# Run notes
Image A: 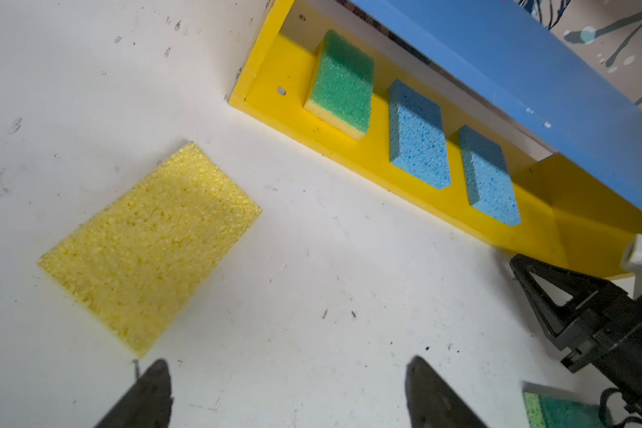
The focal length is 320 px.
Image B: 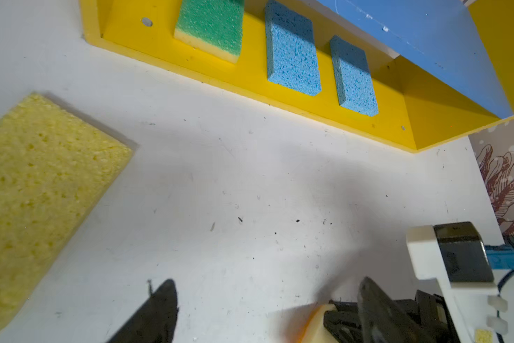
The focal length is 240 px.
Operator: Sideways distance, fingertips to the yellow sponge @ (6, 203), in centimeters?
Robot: 15.9 centimetres to the left
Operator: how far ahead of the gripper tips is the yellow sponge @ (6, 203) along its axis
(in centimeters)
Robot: 5.7 centimetres
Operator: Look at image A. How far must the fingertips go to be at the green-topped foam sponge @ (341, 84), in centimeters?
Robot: 29.4 centimetres
